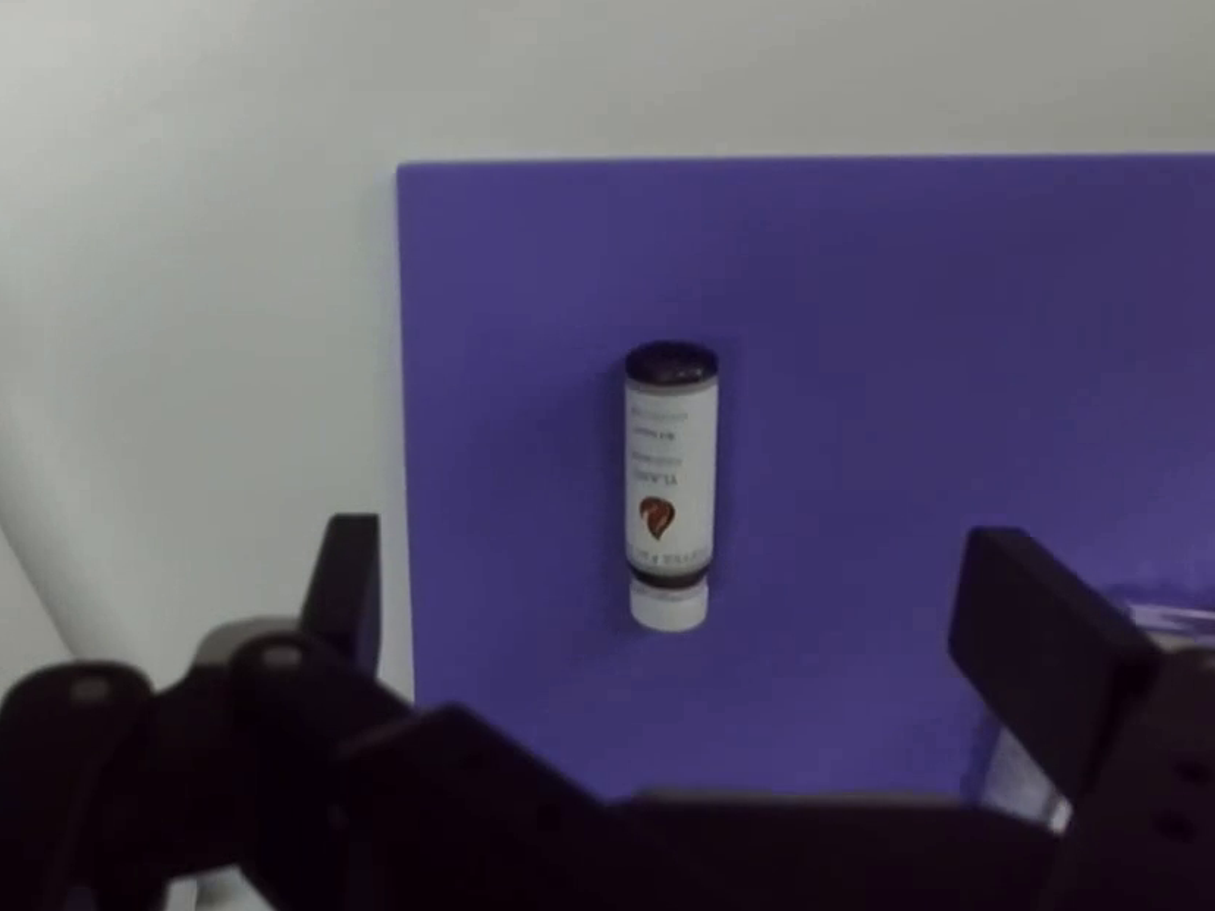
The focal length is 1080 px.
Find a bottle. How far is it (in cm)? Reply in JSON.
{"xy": [672, 370], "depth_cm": 27.2}
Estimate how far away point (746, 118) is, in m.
0.268
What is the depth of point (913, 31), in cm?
25.9
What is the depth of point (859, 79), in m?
0.264
